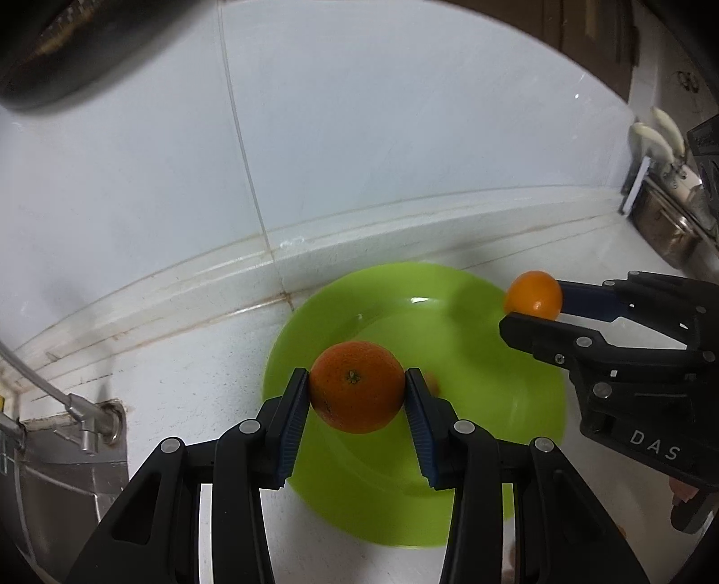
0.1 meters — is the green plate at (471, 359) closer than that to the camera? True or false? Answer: False.
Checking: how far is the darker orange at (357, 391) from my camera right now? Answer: 97 millimeters.
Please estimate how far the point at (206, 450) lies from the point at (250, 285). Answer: 176 millimeters.
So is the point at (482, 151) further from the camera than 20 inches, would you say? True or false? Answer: False.
